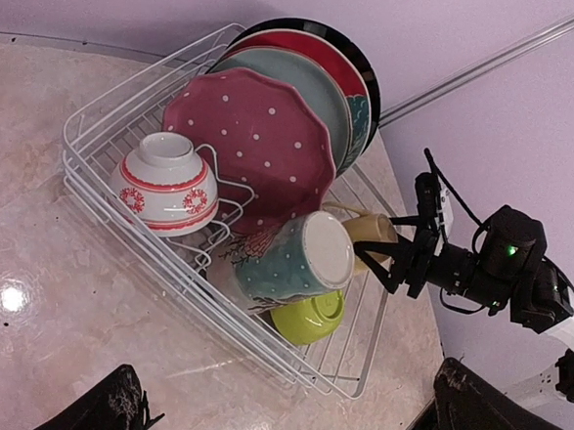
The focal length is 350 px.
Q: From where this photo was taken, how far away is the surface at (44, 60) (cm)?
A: 31.8 centimeters
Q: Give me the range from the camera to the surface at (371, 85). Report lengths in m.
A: 0.379 meters
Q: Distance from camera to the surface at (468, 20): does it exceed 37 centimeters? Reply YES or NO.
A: YES
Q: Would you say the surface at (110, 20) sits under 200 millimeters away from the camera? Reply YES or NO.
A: NO
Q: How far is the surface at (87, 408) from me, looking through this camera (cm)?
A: 6.6 centimeters
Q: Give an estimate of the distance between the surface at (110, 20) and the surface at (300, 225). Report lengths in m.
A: 0.363 meters
